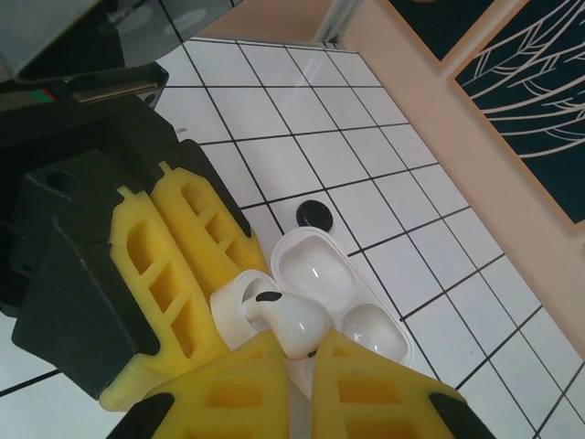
(1) What lateral and vertical jog brings the TCP onto the line toward the white earbud seen at (299, 320) in mm?
Solution: Correction is 0 mm left and 10 mm up.
